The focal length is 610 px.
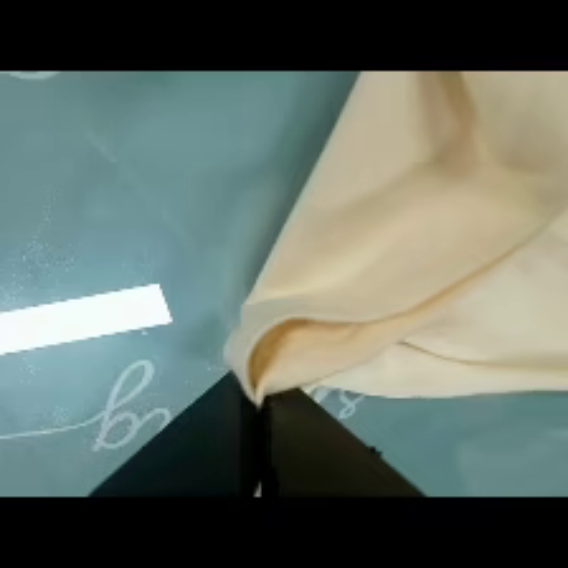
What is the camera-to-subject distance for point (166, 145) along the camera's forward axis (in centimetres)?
15.2

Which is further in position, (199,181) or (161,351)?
(161,351)

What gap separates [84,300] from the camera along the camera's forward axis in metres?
0.178

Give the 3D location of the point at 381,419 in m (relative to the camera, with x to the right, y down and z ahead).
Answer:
(0.043, 0.046, 0.223)

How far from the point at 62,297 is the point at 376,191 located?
94 millimetres

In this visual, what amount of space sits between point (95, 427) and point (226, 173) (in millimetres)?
107

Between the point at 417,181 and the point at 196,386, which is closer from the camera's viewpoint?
the point at 417,181

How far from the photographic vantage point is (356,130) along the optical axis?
149mm

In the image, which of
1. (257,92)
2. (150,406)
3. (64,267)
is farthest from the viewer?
(150,406)

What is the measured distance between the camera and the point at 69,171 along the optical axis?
155 mm

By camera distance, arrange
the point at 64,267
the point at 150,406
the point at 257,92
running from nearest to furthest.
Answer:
the point at 257,92 < the point at 64,267 < the point at 150,406

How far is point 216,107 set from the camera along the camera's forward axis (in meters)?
0.147

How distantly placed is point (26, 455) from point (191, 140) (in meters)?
0.135

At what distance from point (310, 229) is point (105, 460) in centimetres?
12.2

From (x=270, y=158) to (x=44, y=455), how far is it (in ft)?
0.457

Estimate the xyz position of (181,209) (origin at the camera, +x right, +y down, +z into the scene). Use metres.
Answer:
(-0.022, -0.023, 0.163)

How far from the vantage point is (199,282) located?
177mm

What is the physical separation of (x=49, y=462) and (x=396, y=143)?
16.5 centimetres

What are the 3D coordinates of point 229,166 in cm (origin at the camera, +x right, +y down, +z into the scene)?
(-0.9, -3.3, 15.6)

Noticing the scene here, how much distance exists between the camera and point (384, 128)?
0.150m

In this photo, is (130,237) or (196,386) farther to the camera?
(196,386)

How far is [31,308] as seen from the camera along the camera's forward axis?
17.9 centimetres

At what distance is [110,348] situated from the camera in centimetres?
19.0
